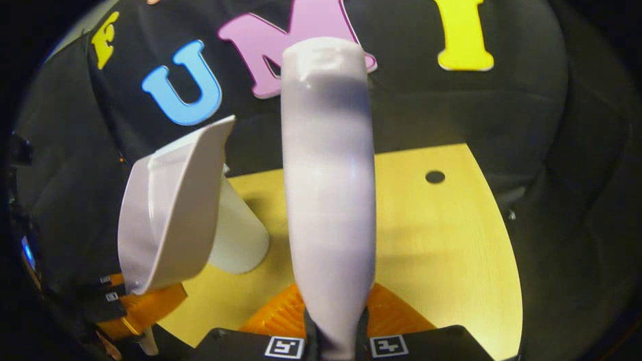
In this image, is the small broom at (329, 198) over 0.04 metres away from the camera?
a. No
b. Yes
b. Yes
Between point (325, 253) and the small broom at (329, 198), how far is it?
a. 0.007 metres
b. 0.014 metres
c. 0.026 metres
c. 0.026 metres
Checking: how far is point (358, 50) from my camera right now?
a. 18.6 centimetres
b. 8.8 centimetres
b. 8.8 centimetres
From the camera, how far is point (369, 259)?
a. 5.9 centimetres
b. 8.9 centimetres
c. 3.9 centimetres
b. 8.9 centimetres
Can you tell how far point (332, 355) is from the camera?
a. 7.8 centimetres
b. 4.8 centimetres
a. 7.8 centimetres
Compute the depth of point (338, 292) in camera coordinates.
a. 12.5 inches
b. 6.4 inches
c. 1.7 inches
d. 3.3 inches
d. 3.3 inches
